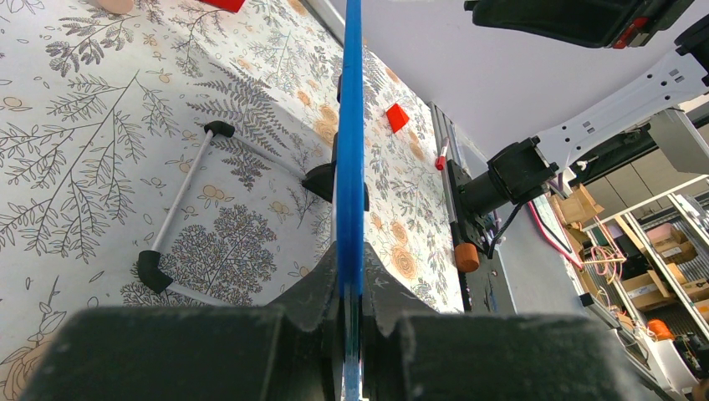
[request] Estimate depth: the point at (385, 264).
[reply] Roughly 37.4 centimeters.
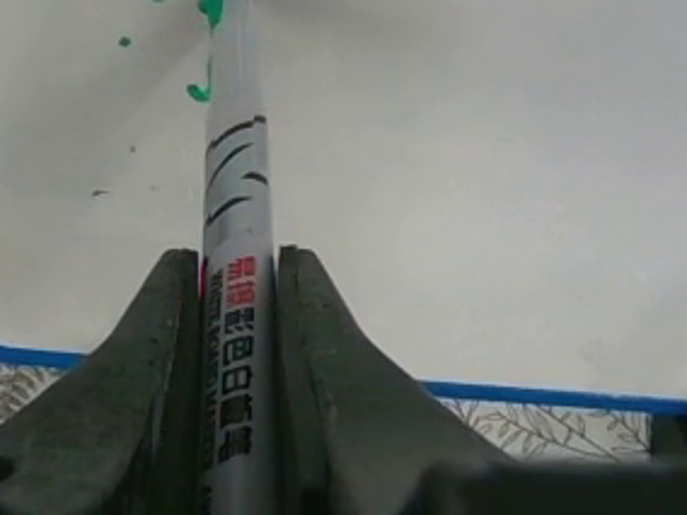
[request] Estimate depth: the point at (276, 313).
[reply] Roughly 12.6 centimeters.
